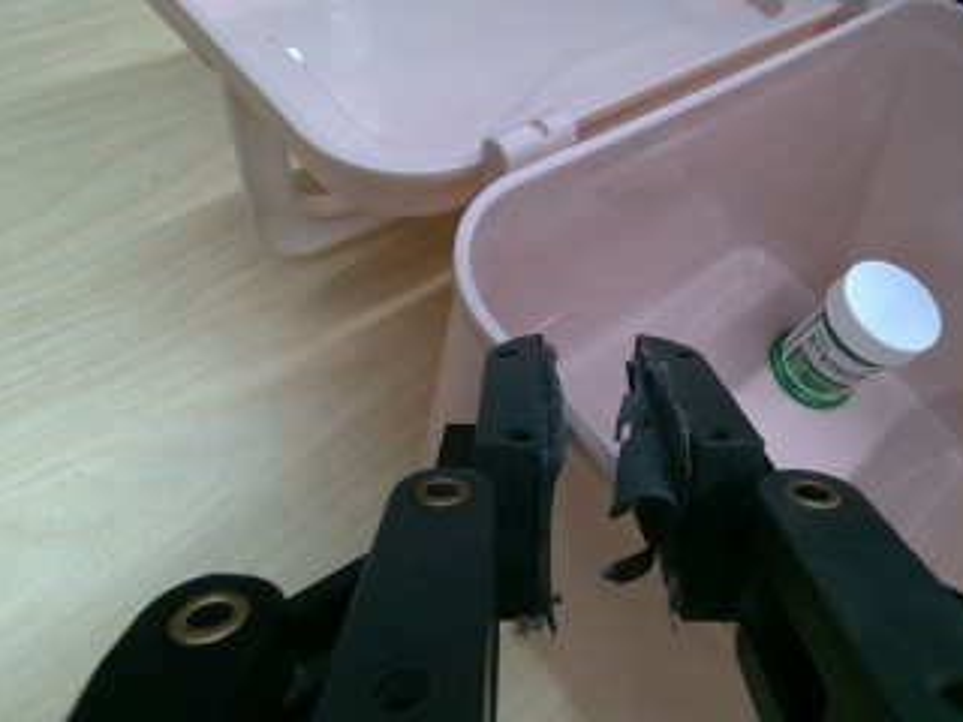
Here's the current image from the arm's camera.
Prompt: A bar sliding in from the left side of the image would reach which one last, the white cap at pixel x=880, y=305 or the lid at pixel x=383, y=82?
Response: the white cap

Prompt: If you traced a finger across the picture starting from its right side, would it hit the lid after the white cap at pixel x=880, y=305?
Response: yes

